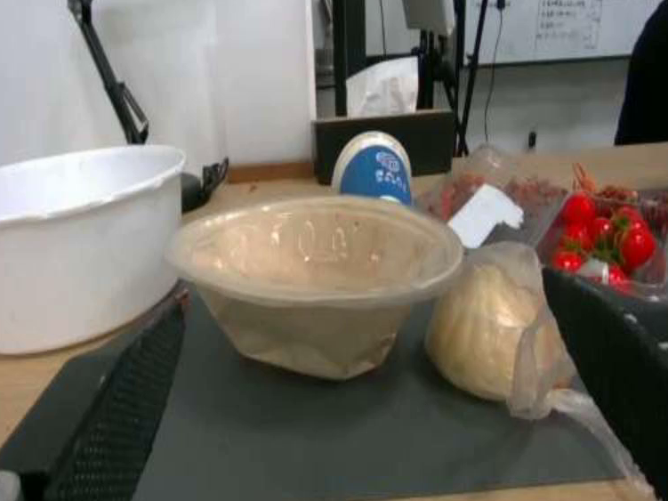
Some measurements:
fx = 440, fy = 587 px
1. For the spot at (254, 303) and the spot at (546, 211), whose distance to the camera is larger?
The spot at (546, 211).
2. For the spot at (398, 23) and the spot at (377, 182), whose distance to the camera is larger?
The spot at (398, 23).
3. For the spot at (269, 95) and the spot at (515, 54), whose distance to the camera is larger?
The spot at (515, 54).
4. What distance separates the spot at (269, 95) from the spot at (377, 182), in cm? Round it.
37 cm.
